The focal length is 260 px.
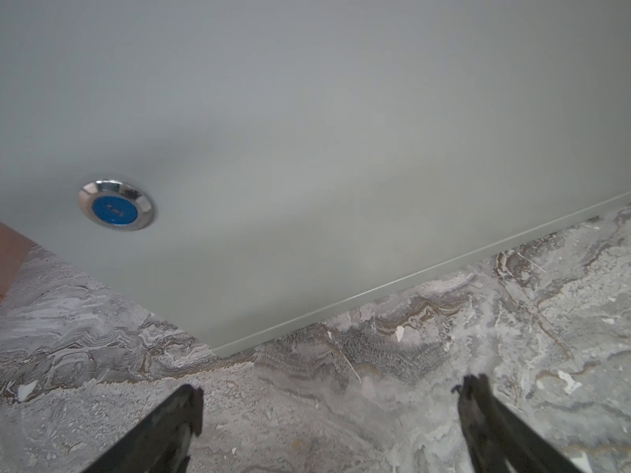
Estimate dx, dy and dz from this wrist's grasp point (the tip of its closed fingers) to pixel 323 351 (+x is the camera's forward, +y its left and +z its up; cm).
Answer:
(14.1, -0.4, -4.2)

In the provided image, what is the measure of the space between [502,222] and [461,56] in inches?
5.82

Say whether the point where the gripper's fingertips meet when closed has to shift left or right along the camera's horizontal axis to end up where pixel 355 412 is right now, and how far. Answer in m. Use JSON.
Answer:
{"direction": "right", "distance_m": 0.028}

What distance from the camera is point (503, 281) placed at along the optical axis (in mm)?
228

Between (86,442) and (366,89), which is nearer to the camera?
(366,89)

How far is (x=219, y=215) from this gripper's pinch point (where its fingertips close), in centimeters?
9.4

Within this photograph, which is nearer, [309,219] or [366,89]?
[366,89]

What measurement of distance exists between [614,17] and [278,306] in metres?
0.24

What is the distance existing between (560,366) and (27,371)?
509mm

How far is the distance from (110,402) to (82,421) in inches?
1.06

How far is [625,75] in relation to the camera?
5.40 inches

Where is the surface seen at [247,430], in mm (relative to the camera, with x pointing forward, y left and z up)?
(212, 54, -146)

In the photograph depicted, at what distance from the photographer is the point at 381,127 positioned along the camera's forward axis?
0.12 metres

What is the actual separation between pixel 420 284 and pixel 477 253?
0.188 feet

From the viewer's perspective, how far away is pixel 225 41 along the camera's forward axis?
0.295 feet

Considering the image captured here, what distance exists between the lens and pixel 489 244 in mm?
231

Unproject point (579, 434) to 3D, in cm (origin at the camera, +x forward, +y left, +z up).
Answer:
(16.2, -17.2, -12.1)

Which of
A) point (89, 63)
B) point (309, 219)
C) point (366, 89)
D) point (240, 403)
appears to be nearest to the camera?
point (89, 63)

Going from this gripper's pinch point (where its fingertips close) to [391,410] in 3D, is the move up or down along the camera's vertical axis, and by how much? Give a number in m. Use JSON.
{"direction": "down", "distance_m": 0.070}

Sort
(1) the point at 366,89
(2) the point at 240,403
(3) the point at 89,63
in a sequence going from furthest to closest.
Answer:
1. (2) the point at 240,403
2. (1) the point at 366,89
3. (3) the point at 89,63

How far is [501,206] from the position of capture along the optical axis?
0.20 m

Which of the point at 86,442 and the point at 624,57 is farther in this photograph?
the point at 86,442

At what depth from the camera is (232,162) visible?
0.393 ft

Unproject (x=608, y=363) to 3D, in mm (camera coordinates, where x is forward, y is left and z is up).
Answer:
(179, -211, -85)

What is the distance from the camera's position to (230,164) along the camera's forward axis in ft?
0.40

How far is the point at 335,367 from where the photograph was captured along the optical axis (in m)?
0.22

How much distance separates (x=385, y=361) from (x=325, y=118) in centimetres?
18.4
